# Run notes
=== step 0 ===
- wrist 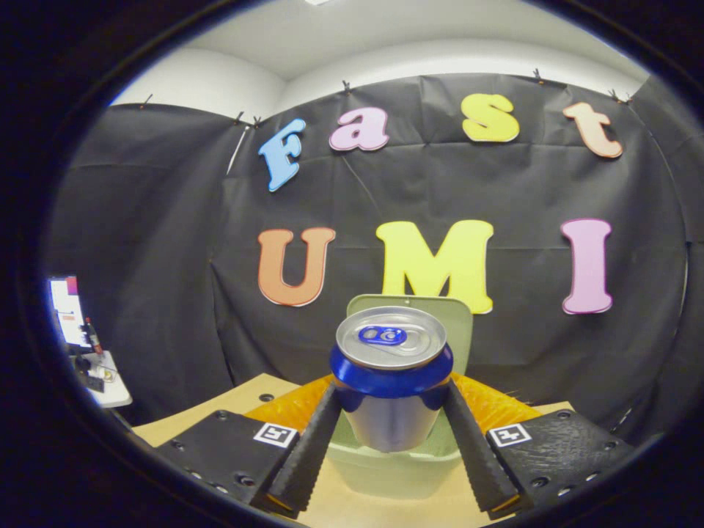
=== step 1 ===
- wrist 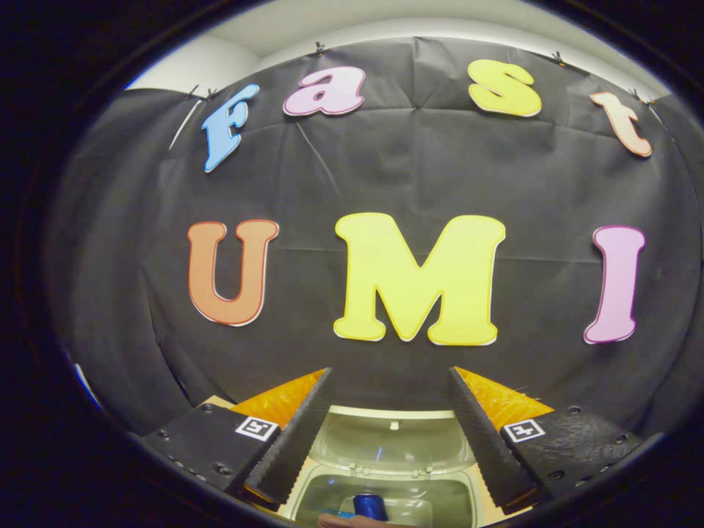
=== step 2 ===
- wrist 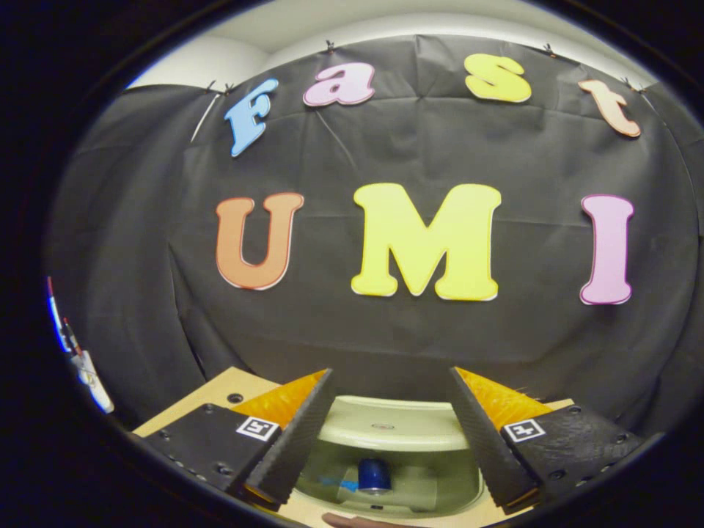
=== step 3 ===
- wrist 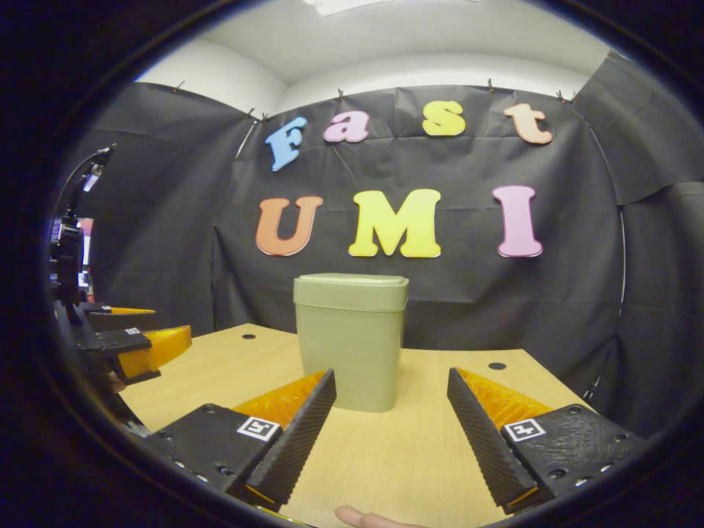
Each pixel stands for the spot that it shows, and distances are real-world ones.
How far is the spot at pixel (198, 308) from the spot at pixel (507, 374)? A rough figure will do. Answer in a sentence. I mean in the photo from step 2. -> That's roughly 41 inches.
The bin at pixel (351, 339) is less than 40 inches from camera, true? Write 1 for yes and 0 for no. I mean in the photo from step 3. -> 1
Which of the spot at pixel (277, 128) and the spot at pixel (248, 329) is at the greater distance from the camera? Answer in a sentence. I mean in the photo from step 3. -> The spot at pixel (277, 128), it's more distant.
